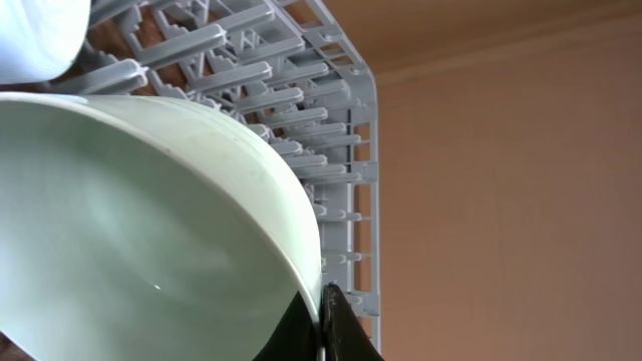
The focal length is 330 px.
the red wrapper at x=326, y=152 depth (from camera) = red wrapper not visible
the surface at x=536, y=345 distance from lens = 20.2 inches
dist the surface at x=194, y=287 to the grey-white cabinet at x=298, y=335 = not in the image
